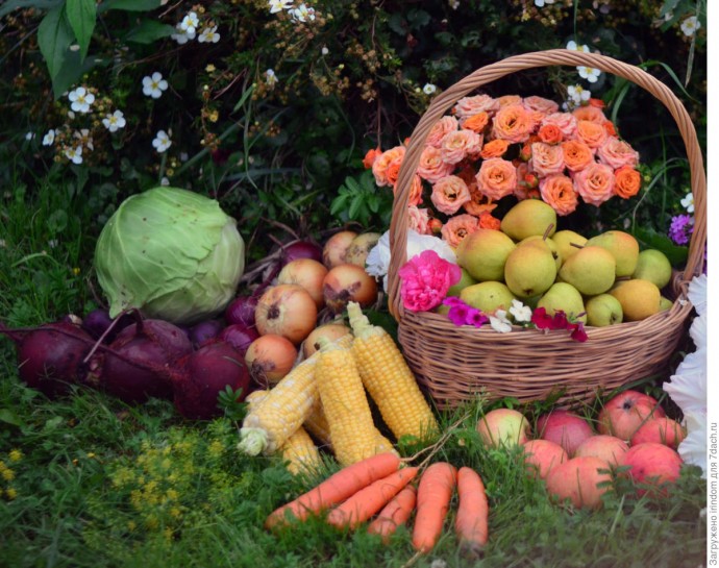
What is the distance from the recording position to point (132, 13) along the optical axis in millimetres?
3760

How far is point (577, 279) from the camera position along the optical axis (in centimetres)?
277

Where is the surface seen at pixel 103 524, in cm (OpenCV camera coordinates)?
(-76, 72, 240)

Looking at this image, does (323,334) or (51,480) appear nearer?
(51,480)

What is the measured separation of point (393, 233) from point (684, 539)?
1286mm

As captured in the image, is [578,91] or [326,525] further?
[578,91]

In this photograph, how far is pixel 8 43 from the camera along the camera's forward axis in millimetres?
4332

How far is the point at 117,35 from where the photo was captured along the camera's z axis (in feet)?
12.4

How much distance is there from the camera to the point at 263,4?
342 centimetres

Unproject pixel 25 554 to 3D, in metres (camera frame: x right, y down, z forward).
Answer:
(-0.92, 0.75, 2.23)

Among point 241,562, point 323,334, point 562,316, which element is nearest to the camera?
point 241,562

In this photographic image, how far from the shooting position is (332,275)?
3346 mm

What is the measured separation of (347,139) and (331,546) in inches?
88.6

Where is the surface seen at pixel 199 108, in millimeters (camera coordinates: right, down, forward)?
(-813, -890, 4094)

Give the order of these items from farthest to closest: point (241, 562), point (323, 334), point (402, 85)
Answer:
1. point (402, 85)
2. point (323, 334)
3. point (241, 562)

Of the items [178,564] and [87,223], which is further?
[87,223]

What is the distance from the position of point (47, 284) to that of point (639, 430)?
262 centimetres

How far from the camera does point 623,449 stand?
2461 mm

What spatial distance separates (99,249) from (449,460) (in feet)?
6.11

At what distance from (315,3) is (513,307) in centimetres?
163

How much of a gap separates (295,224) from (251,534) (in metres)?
1.96

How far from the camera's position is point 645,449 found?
2.38m

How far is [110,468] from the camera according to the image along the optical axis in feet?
8.50
